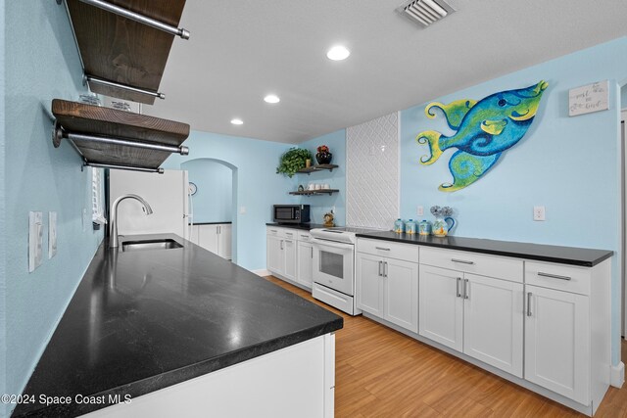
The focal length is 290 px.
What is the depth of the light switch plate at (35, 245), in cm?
58.4
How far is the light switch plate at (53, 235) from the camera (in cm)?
74.0
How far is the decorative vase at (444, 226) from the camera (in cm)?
291.0
